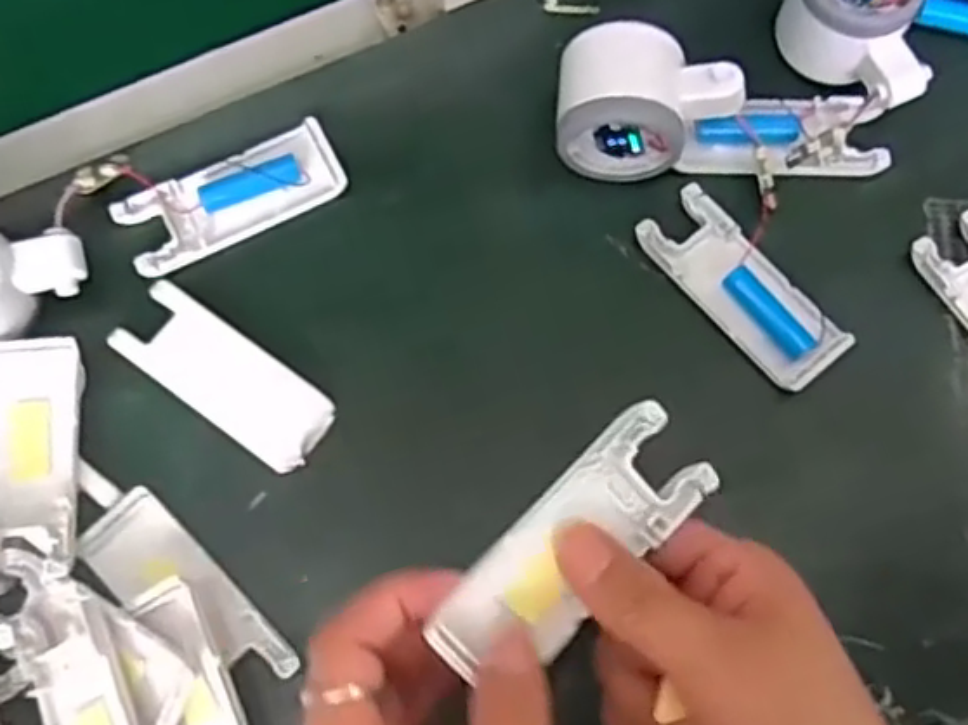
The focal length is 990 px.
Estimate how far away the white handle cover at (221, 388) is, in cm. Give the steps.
Edge pixels: (118, 328), (303, 465)
Real size: about 10.1 cm
Size in pixels = sqrt((303 - 118)^2 + (465 - 328)^2) = 230 px
Distance = focal length * real size / size in pixels = 990 * 10.1 / 230 = 43.5 cm
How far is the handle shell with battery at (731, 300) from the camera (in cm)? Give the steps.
Edge pixels: (648, 218), (812, 381)
Real size: about 10.6 cm
Size in pixels = sqrt((812 - 648)^2 + (381 - 218)^2) = 231 px
Distance = focal length * real size / size in pixels = 990 * 10.6 / 231 = 45.4 cm
